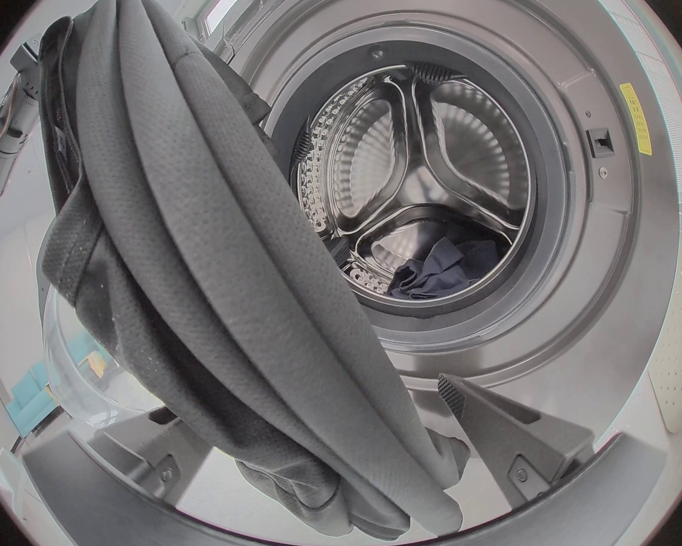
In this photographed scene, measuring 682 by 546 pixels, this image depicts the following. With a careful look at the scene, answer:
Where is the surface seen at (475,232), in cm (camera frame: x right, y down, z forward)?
(28.4, -8.6, 37.4)

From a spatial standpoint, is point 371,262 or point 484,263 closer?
point 484,263

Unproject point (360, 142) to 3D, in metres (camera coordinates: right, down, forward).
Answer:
(0.044, -0.303, 0.417)

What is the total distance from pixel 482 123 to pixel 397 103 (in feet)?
0.587

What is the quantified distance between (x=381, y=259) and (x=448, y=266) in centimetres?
24.0

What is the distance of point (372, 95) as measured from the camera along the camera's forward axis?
335mm

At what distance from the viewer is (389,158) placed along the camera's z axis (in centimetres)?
39.4

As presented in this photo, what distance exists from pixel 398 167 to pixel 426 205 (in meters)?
0.101

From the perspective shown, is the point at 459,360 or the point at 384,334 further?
the point at 384,334

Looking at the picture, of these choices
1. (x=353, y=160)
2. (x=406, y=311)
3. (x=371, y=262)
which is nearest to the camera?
(x=406, y=311)

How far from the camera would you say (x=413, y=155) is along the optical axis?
1.186ft

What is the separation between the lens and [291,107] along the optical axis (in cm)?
17.5

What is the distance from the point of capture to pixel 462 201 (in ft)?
1.180

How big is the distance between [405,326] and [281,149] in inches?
10.35

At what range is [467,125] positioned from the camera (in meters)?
0.303

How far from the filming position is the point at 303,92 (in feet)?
0.532

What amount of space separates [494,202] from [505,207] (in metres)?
0.026

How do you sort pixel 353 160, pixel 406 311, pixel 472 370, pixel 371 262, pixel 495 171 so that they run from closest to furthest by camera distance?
pixel 472 370 < pixel 406 311 < pixel 495 171 < pixel 353 160 < pixel 371 262

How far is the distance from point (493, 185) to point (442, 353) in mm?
348

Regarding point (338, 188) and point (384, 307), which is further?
point (338, 188)

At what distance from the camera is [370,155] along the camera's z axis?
1.372 feet

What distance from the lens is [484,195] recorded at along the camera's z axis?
1.100 ft

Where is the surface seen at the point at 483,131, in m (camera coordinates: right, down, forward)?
(0.278, -0.278, 0.293)
